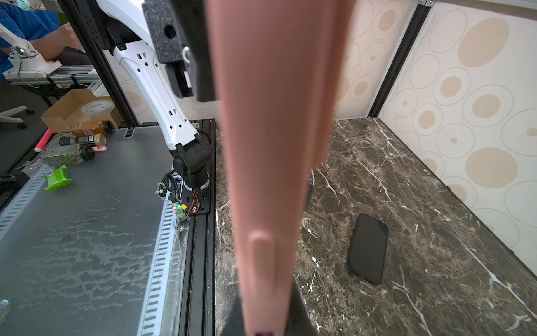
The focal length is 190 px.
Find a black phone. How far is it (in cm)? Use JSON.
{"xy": [367, 248], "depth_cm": 44.0}
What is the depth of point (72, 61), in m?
0.993
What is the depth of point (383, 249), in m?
0.441
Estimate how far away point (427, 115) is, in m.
0.669
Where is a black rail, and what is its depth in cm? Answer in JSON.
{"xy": [200, 261], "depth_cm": 40.7}
